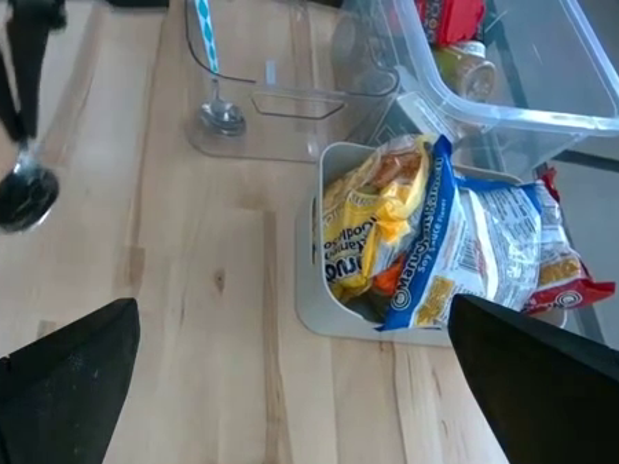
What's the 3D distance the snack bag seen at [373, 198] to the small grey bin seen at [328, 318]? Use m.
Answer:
0.092 meters
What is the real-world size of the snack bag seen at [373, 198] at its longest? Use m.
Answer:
0.117 meters
